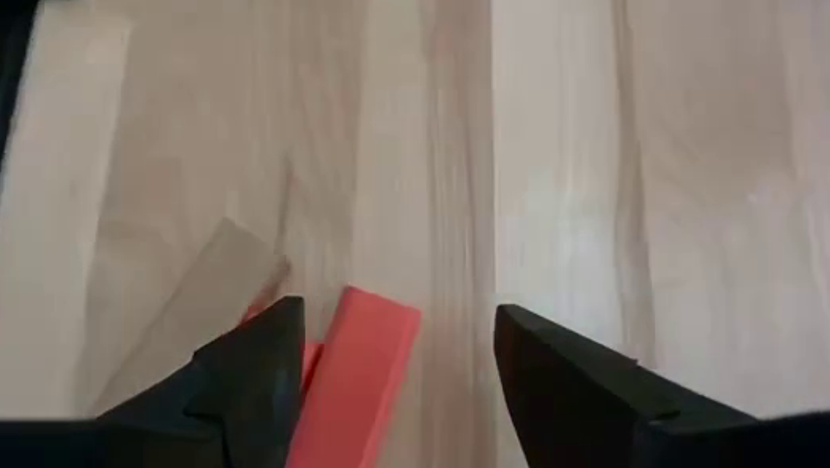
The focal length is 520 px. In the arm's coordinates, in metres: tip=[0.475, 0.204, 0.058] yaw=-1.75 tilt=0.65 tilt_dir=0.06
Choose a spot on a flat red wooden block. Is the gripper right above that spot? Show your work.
Flat red wooden block: pixel (349, 398)
Going straight down, the gripper lands at: (416, 330)
Gap right in the image ≈ -0.021 m
Gap up in the image ≈ -0.020 m
Image right, in the arm's axes = (cos(yaw), sin(yaw)) = (cos(-1.75), sin(-1.75)) = (-0.178, -0.984)
Image up, in the arm's axes = (-sin(yaw), cos(yaw)) = (0.984, -0.178)
Move = gap right × image right + gap up × image up = -0.021 × (-0.178, -0.984) + (-0.020) × (0.984, -0.178) = (-0.016, 0.024) m
New position = tip + move = (0.475, 0.204) + (-0.016, 0.024) = (0.459, 0.228) m
Length of the move = √((-0.016)² + 0.024²) = 0.029 m
Lined up (within 0.02 m)? 0.029 ≥ 0.02, so no
